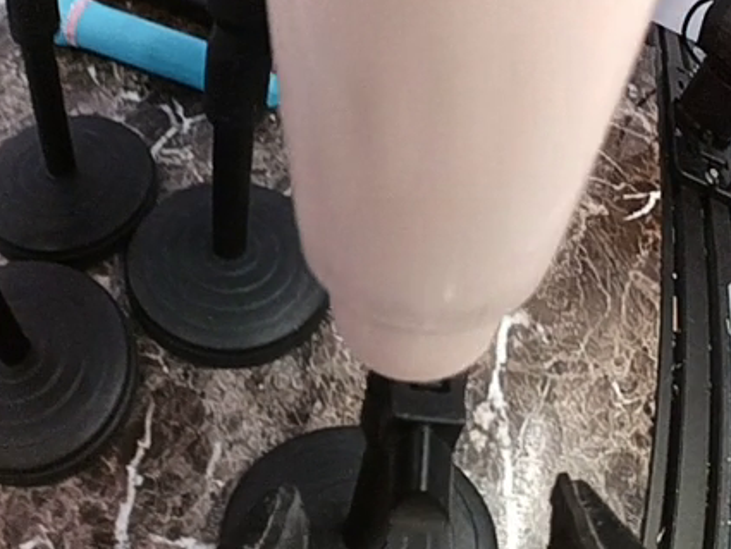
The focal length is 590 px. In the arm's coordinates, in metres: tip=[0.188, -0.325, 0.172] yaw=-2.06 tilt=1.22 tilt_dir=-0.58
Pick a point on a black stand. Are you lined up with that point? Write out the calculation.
Black stand: at (28, 362)
Spot straight below the gripper: (427, 514)
Error right in the picture ~ -0.144 m
Error up in the picture ~ 0.075 m
Picture right, in the arm's axes = (cos(yaw), sin(yaw)) = (cos(-2.06), sin(-2.06)) = (-0.470, -0.883)
Picture up, in the arm's axes = (-sin(yaw), cos(yaw)) = (0.883, -0.470)
Move = error right * picture right + error up * picture up = -0.144 * (-0.470, -0.883) + 0.075 * (0.883, -0.470) = (0.134, 0.092) m
Target = tip + move = (0.188, -0.325) + (0.134, 0.092) = (0.322, -0.233) m
Distance to move = sqrt(0.134**2 + 0.092**2) = 0.163 m
Lined up (within 0.02 m)? 0.163 >= 0.02, so no
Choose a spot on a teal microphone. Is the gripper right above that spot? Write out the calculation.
Teal microphone: at (131, 42)
Spot straight below the gripper: (427, 514)
Error right in the picture ~ -0.174 m
Error up in the picture ~ 0.310 m
Picture right, in the arm's axes = (cos(yaw), sin(yaw)) = (cos(-2.06), sin(-2.06)) = (-0.470, -0.883)
Picture up, in the arm's axes = (-sin(yaw), cos(yaw)) = (0.883, -0.470)
Move = error right * picture right + error up * picture up = -0.174 * (-0.470, -0.883) + 0.310 * (0.883, -0.470) = (0.356, 0.008) m
Target = tip + move = (0.188, -0.325) + (0.356, 0.008) = (0.544, -0.317) m
Distance to move = sqrt(0.356**2 + 0.008**2) = 0.356 m
Lined up (within 0.02 m)? 0.356 >= 0.02, so no
